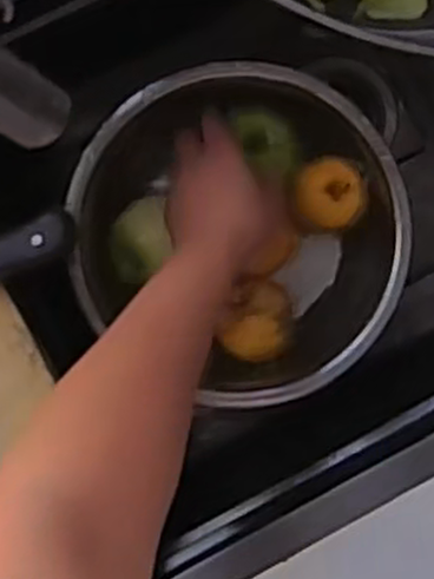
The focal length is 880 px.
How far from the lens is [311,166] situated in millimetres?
679

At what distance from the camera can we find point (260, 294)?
26.98 inches

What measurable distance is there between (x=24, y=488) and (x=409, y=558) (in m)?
0.349

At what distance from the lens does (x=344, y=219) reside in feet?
2.230

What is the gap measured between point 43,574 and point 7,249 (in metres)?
0.243

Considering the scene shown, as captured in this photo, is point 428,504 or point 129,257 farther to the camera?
point 129,257

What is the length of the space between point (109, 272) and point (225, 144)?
6.07 inches

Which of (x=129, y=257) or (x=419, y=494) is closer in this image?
(x=419, y=494)

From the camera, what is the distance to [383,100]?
30.02 inches

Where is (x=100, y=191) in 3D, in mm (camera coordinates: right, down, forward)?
(-88, -76, 688)

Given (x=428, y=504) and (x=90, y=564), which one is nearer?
(x=90, y=564)

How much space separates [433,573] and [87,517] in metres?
0.335

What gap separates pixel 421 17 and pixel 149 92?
207 millimetres

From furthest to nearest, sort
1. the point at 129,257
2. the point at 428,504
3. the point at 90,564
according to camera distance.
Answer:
the point at 129,257, the point at 428,504, the point at 90,564

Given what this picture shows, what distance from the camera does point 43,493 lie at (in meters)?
0.351

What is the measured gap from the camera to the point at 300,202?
682 mm

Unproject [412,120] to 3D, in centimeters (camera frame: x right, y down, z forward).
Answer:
(17.2, -14.9, 75.7)

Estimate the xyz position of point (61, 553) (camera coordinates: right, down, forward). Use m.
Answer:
(-0.055, 0.094, 0.341)

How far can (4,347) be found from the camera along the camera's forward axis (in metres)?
0.559

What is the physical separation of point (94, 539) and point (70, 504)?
0.053 feet

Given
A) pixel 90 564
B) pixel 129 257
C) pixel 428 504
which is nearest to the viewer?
pixel 90 564

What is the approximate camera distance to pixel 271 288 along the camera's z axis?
69.5 centimetres

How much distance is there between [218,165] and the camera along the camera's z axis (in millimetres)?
588
